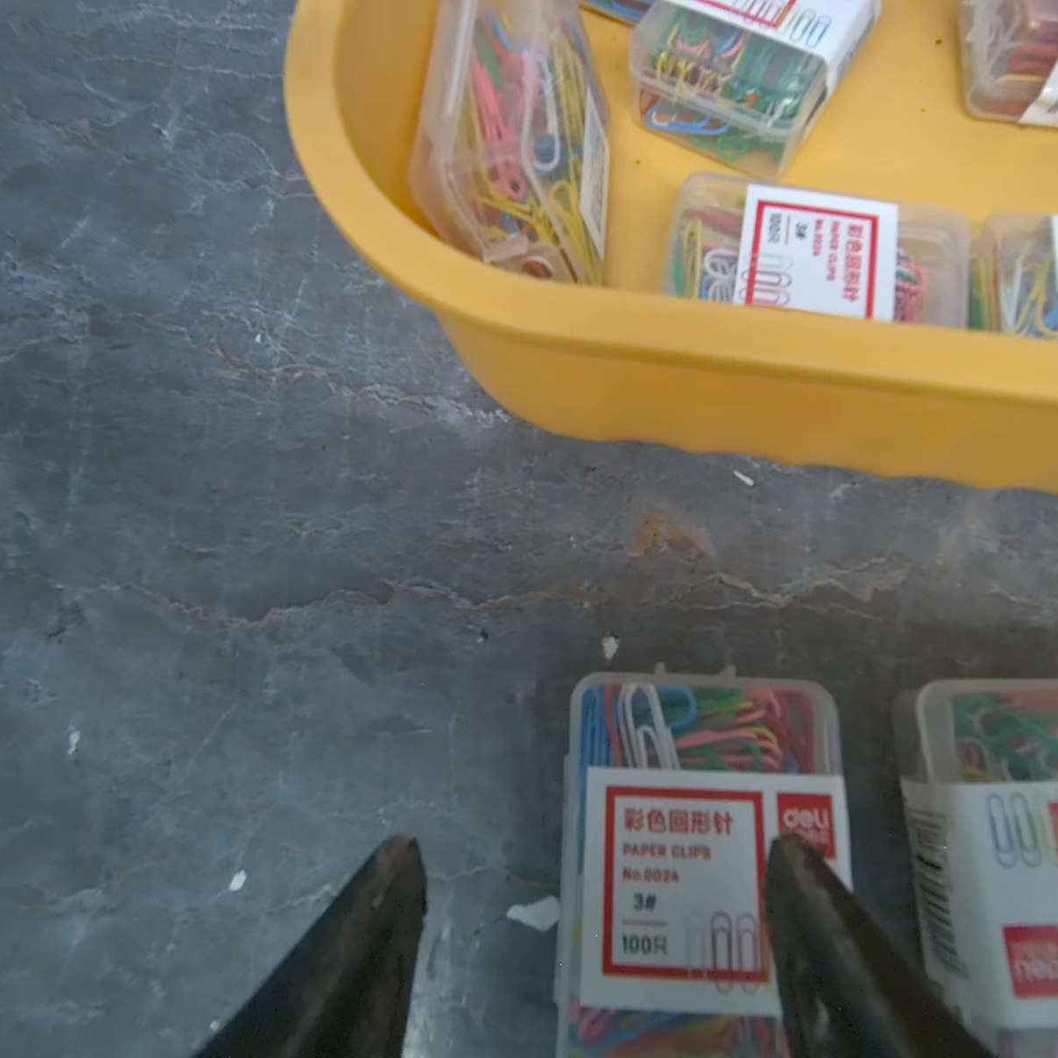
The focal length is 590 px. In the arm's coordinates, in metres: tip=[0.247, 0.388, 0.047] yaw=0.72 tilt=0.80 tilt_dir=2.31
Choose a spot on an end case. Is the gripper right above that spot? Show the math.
End case: pixel (681, 806)
Where the gripper would land: (598, 854)
Gap right in the picture ≈ 0.015 m
Gap up in the picture ≈ 0.008 m
Picture right, in the arm's axes = (cos(yaw), sin(yaw)) = (cos(0.72), sin(0.72)) = (0.752, 0.659)
Picture up, in the arm's axes = (-sin(yaw), cos(yaw)) = (-0.659, 0.752)
Move = gap right × picture right + gap up × picture up = 0.015 × (0.752, 0.659) + 0.008 × (-0.659, 0.752) = (0.006, 0.016) m
New position = tip + move = (0.247, 0.388) + (0.006, 0.016) = (0.253, 0.404) m
Length of the move = √(0.006² + 0.016²) = 0.017 m
Lined up (within 0.02 m)? 0.017 < 0.02, so yes
